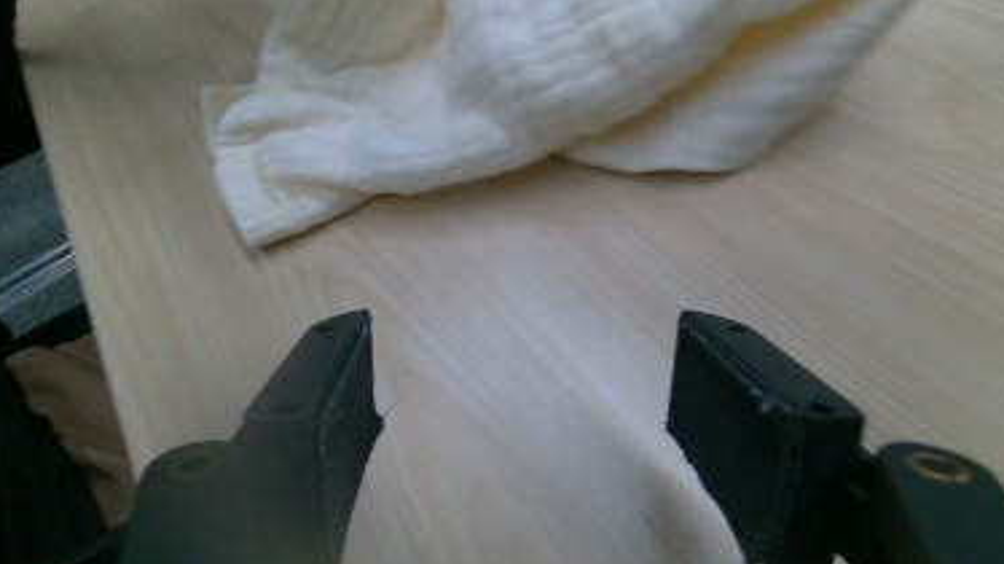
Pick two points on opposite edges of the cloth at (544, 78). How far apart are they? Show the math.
Physical size ≈ 21.4 cm
Opposite edges: (219, 129), (890, 24)
Size in the image = √((890 − 219)² + (129 − 24)²) = 679 px
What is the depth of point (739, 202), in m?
0.164
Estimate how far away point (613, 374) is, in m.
0.142
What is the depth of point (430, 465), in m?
0.138
